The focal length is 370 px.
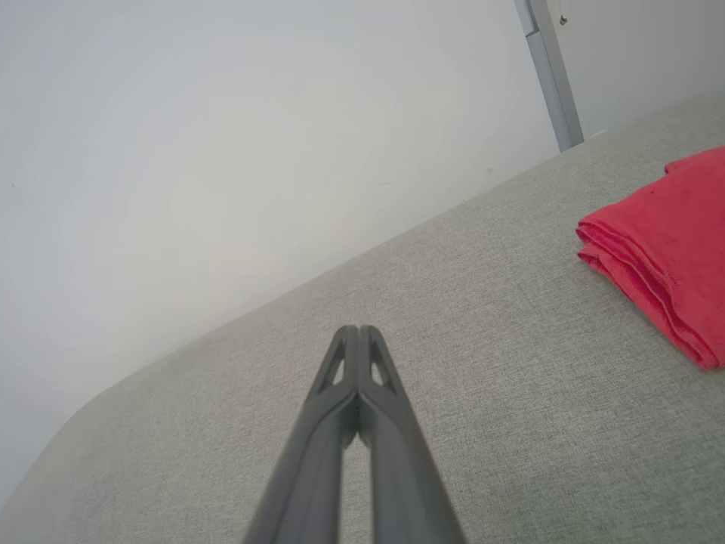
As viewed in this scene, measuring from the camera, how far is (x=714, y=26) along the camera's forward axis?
0.492 metres

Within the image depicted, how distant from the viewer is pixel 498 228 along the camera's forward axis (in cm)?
33.4

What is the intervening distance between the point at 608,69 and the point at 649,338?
49.8 centimetres

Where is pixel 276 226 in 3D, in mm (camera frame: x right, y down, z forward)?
(-135, -72, 585)

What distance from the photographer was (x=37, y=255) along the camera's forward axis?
55.5 cm

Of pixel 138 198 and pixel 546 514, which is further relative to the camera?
pixel 138 198

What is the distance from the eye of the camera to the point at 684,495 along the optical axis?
5.63 inches

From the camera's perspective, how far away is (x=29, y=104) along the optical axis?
1.495 feet

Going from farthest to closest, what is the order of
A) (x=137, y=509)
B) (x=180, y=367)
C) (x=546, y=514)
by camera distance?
(x=180, y=367), (x=137, y=509), (x=546, y=514)

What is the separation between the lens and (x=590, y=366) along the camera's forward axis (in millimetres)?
199

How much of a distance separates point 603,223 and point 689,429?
125 mm

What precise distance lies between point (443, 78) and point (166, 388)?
0.548 metres

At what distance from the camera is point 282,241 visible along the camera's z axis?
59.8 centimetres

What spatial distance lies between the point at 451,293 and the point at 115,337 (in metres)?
0.607

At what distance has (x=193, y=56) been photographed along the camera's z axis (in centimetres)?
47.5

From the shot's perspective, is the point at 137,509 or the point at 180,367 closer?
the point at 137,509

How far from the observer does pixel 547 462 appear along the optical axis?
0.177 m

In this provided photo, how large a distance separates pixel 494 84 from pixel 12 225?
73.8cm

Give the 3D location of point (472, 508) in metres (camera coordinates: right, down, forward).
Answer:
(0.053, 0.114, 0.179)

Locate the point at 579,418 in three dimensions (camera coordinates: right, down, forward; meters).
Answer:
(0.107, 0.072, 0.183)

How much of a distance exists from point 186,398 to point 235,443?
13.4 centimetres

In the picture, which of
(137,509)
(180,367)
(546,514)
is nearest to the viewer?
(546,514)
